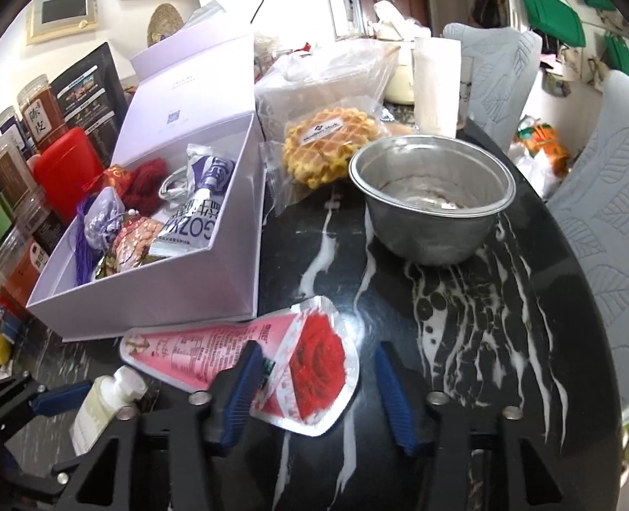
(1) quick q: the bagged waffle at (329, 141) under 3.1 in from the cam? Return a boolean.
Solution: False
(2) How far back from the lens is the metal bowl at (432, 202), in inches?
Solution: That's 7.1 in.
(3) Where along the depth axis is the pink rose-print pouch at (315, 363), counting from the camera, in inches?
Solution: Estimated at 4.7 in.
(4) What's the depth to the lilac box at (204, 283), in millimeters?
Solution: Roughly 126 mm.
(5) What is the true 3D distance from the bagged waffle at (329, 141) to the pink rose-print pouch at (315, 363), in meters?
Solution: Around 0.162 m, point to point.
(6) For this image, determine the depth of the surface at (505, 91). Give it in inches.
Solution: 12.7 in or so.
